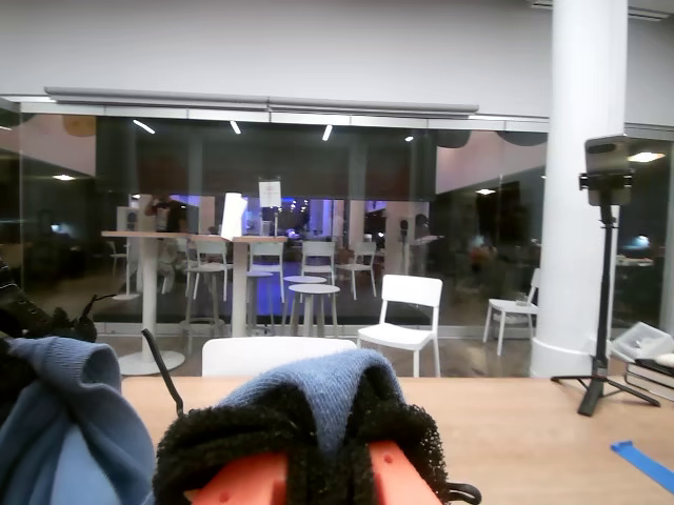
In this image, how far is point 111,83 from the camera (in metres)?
2.44

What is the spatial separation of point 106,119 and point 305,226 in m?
1.71

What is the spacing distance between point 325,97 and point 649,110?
95.65 inches

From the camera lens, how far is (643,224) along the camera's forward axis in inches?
106.35

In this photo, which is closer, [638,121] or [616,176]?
[616,176]

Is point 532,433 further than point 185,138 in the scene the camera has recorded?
No

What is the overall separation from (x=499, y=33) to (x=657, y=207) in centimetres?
180.2

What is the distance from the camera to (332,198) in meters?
2.95

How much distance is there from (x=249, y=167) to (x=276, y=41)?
2.968ft

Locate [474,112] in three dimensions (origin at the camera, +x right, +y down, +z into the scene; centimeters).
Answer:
(124.6, -104.7, 267.7)

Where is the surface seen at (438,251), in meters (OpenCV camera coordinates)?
(1.127, 0.000, 3.074)

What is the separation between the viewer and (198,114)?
8.482ft

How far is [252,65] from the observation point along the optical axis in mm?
2502

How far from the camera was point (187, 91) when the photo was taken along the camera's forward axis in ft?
8.16

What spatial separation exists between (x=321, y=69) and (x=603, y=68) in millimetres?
1631

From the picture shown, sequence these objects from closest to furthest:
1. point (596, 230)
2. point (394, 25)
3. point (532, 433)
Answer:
point (532, 433) → point (596, 230) → point (394, 25)

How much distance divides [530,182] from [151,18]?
3150 millimetres

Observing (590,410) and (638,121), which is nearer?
(590,410)

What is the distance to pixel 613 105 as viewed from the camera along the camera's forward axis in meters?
1.70

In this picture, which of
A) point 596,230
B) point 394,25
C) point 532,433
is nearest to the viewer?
point 532,433

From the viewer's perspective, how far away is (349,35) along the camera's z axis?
8.309 ft

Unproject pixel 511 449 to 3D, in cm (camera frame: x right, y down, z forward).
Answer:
(33.3, 32.3, 58.3)

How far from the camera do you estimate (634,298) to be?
8.872ft
